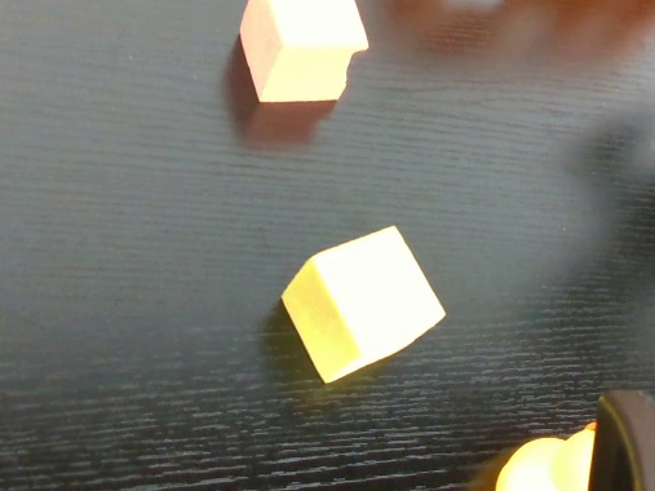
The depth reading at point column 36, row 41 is 30.2 centimeters.
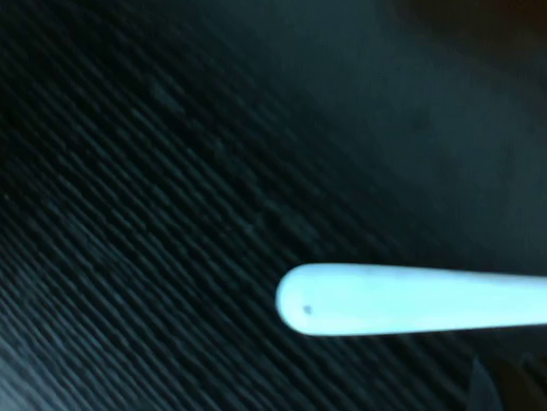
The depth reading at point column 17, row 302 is 21.8 centimeters.
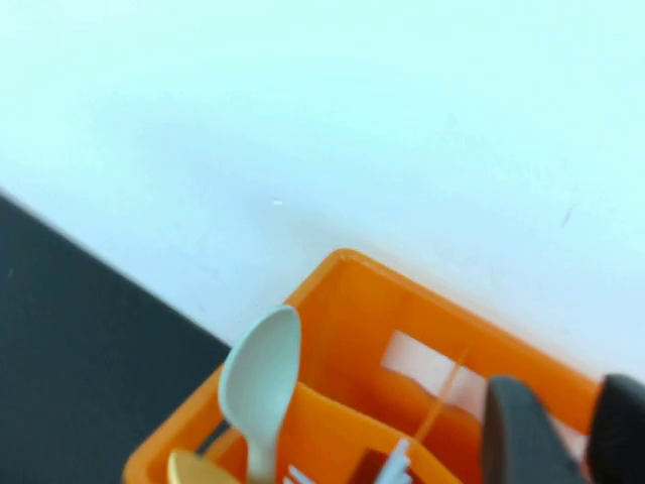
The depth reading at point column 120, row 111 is 34.1 centimeters.
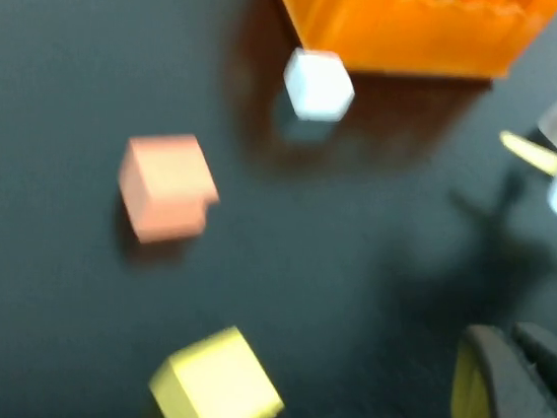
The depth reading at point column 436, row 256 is 39.9 centimeters.
